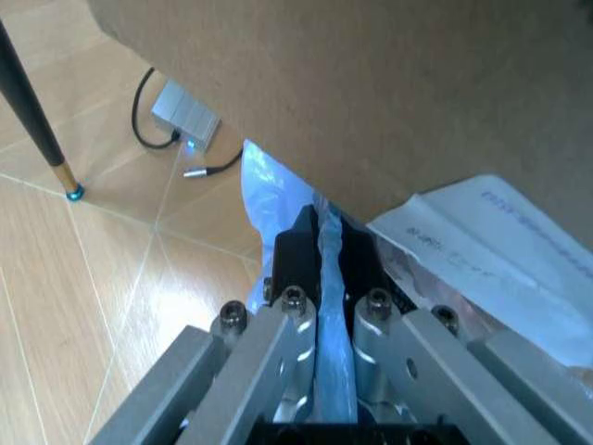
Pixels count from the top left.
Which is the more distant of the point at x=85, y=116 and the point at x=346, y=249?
the point at x=85, y=116
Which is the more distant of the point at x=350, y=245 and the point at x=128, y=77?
the point at x=128, y=77
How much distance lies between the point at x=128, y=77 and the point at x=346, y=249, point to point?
81.9 centimetres
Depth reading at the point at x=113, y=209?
65.8 centimetres
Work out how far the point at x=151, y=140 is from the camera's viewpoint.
71.1 centimetres
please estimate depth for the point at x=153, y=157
70.2 centimetres
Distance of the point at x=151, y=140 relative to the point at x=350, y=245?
71.6 centimetres
